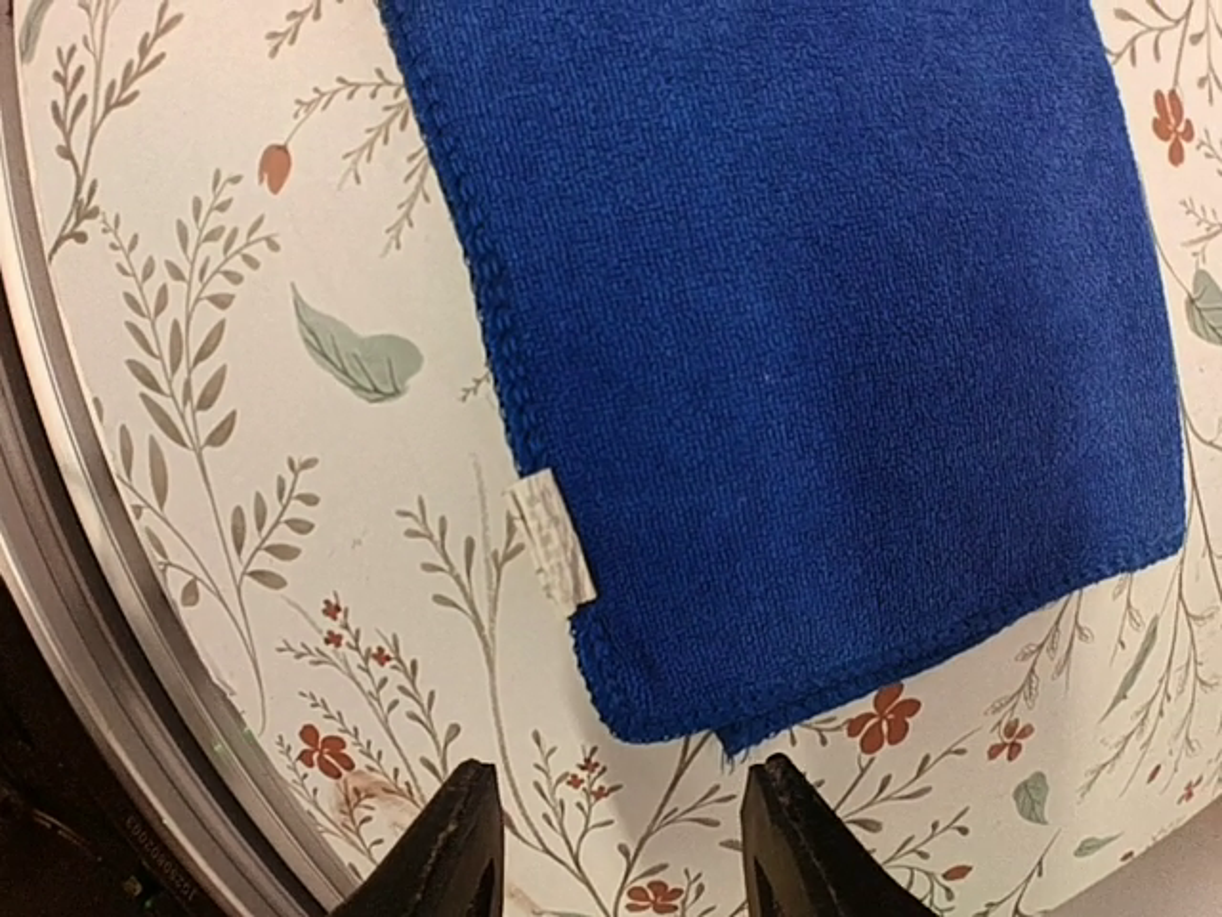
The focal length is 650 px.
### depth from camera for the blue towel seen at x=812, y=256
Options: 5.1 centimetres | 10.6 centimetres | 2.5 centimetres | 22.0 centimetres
10.6 centimetres

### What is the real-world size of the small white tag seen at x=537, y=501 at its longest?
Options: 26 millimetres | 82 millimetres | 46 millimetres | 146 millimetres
26 millimetres

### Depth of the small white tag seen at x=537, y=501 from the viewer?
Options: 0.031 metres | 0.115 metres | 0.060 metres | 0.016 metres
0.115 metres

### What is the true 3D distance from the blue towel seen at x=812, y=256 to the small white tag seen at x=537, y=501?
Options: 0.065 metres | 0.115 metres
0.065 metres

